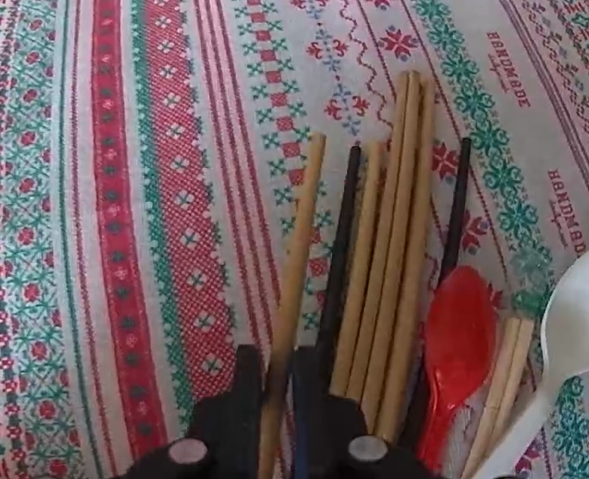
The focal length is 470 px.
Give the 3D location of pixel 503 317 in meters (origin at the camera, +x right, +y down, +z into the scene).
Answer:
(0.075, 0.027, 0.153)

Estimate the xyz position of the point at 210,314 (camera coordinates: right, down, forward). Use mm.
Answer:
(-28, 25, 152)

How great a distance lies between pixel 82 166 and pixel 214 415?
117 mm

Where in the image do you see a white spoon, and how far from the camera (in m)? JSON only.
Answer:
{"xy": [584, 314], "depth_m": 0.144}

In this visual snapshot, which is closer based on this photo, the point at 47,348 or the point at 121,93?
the point at 47,348

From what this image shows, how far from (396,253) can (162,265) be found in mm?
80

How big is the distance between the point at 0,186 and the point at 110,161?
0.05m

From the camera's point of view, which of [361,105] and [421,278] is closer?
[421,278]

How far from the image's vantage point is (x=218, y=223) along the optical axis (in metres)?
0.16

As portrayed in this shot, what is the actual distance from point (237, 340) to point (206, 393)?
20 millimetres

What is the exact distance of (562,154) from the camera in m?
0.17

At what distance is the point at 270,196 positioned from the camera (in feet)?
0.54

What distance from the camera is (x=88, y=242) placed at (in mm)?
156

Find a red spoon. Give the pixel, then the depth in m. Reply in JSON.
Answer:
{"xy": [459, 344], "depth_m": 0.141}

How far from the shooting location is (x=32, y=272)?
0.15 metres

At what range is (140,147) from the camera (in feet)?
0.55

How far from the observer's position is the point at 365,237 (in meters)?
0.16

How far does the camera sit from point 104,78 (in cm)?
17.5
